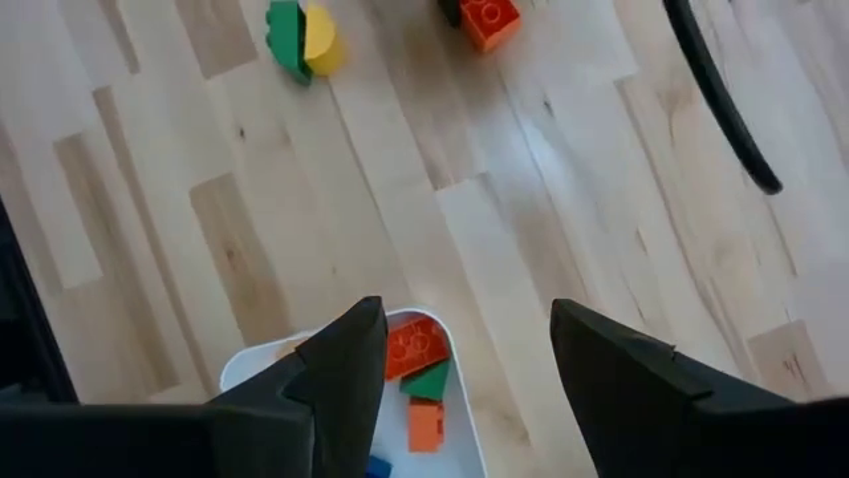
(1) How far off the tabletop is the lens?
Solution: about 327 mm
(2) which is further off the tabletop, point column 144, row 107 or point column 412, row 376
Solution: point column 412, row 376
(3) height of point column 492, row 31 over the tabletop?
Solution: about 27 mm
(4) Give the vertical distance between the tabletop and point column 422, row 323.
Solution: about 30 mm
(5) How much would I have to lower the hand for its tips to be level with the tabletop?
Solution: about 218 mm
